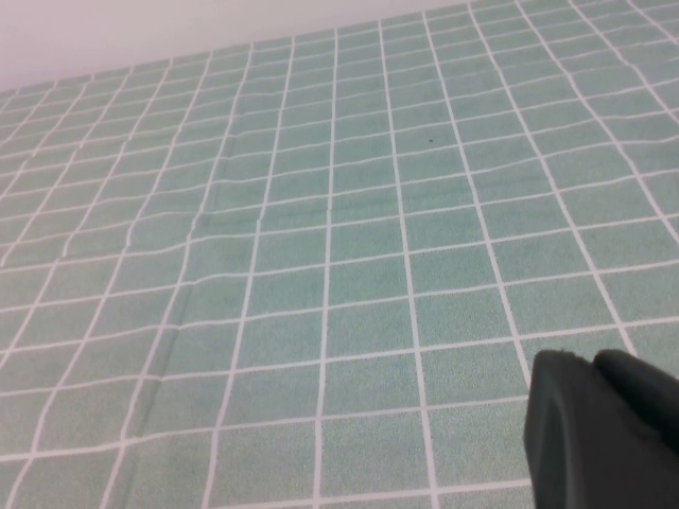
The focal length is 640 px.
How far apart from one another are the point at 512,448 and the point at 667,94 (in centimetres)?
34.0

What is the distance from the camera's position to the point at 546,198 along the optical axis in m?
0.411

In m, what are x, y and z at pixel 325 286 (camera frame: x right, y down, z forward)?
(-0.006, 0.014, 0.383)

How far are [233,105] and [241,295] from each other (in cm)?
31.1

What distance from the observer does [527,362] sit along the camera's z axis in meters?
0.309

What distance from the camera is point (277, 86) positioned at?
0.659 meters

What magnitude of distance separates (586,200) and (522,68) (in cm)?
22.0

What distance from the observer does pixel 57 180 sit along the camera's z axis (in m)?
0.573

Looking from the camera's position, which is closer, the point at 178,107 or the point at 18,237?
the point at 18,237

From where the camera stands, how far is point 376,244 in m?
0.408

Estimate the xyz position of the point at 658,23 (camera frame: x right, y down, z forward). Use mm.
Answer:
(294, -219, 587)

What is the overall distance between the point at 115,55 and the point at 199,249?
0.469 metres

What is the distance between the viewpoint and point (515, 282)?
1.164 ft

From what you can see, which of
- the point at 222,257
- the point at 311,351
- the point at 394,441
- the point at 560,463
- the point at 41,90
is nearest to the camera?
the point at 560,463

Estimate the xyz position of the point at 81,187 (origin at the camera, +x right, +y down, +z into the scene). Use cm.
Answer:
(-21.8, -6.6, 55.4)

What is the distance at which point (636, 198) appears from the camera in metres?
0.392

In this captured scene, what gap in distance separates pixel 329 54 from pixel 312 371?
0.467 meters

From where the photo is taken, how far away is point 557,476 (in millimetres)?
70

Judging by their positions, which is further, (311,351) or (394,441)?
(311,351)

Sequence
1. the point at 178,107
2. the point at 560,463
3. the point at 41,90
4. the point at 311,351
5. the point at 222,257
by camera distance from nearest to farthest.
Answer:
the point at 560,463, the point at 311,351, the point at 222,257, the point at 178,107, the point at 41,90

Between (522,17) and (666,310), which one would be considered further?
(522,17)

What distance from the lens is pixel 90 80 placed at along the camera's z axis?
0.792 meters

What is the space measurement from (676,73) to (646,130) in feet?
0.313
